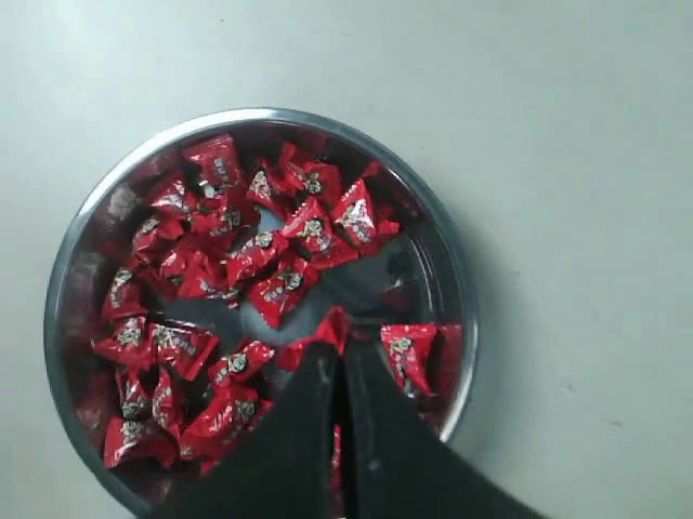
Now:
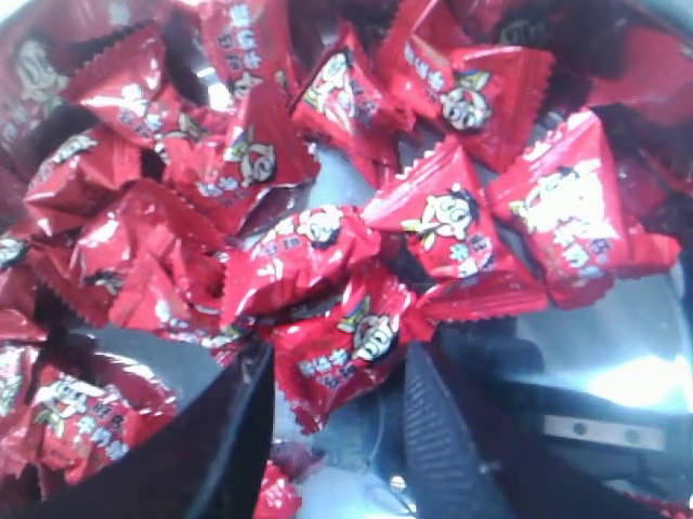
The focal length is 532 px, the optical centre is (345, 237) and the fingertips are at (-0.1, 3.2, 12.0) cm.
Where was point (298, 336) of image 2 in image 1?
[262, 286]
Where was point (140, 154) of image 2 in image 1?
[180, 222]
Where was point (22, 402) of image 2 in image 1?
[143, 339]
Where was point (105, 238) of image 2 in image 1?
[173, 260]
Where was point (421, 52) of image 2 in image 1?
[292, 167]
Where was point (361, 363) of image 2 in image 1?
[289, 291]
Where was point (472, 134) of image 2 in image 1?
[319, 194]
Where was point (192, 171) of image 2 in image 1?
[207, 227]
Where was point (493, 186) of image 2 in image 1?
[331, 213]
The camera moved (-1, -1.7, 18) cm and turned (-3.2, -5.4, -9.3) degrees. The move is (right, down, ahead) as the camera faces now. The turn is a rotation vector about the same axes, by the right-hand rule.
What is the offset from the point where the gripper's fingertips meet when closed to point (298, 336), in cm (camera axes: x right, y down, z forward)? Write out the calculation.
Match in image 1: (262, 286)
Lens distortion: small
With the camera's turn undone = (262, 286) rotated by (3.2, 5.4, 9.3) degrees = (308, 246)
Shift in y = 246 - 336 = -90 px
Pixels from centre = 246 - 237 = 9 px
Depth = (focal length * move down - pixels from centre * move ahead) / shift = (532 * (-1.7) - 9 * 18) / (-90) = (-904.4 - 162) / (-90) = -1066.4 / (-90) = 11.8 cm
Right of the camera = (x - centre x) * depth / focal length = (298 - 345) * 11.8 / 532 = -1.0 cm
Down from the camera = (y - centre y) * depth / focal length = (336 - 237) * 11.8 / 532 = 2.2 cm
Offset = (right, down, depth) - fingertips = (-1.0, 2.2, 11.8) - (-0.1, 3.2, 12.0) = (-0.9, -1.0, -0.2) cm
Between the fingers? yes
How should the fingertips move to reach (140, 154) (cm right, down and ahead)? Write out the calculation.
Match in image 1: (180, 222)
Lens distortion: small
With the camera's turn undone = (180, 222) rotated by (3.2, 5.4, 9.3) degrees = (240, 171)
Shift in x = 240 - 140 = 100 px
Pixels from centre = 240 - 345 = -105 px
Depth = (focal length * move right - pixels from centre * move ahead) / shift = (532 * (-1) - (-105) * 18) / 100 = (-532 - (-1890)) / 100 = 1358 / 100 = 13.6 cm
Right of the camera = (x - centre x) * depth / focal length = (140 - 345) * 13.6 / 532 = -5.2 cm
Down from the camera = (y - centre y) * depth / focal length = (154 - 237) * 13.6 / 532 = -2.1 cm
Offset = (right, down, depth) - fingertips = (-5.2, -2.1, 13.6) - (-0.1, 3.2, 12.0) = (-5.1, -5.3, 1.6) cm
Between the fingers? no
